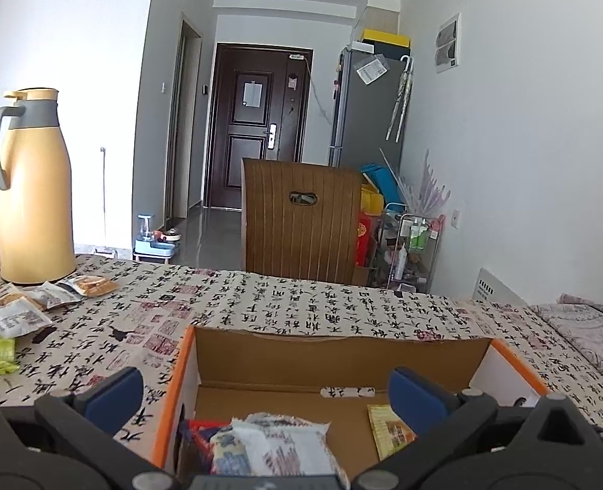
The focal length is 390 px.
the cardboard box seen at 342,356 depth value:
1.2 feet
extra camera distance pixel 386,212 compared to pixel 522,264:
3.4 feet
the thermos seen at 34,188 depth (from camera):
1.5 feet
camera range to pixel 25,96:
1.4 feet
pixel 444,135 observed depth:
6.9 feet
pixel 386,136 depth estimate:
9.6 feet
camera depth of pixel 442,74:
7.0 feet
